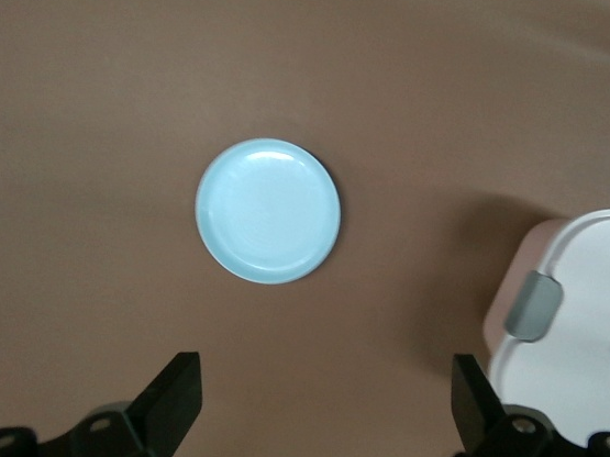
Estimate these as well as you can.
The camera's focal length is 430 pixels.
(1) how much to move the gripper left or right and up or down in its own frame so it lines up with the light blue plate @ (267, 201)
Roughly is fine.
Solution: 10 cm left / 5 cm up
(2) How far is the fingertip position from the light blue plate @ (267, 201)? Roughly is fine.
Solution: 41 cm
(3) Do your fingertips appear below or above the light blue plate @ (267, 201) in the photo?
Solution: below
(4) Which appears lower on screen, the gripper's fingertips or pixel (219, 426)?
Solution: pixel (219, 426)
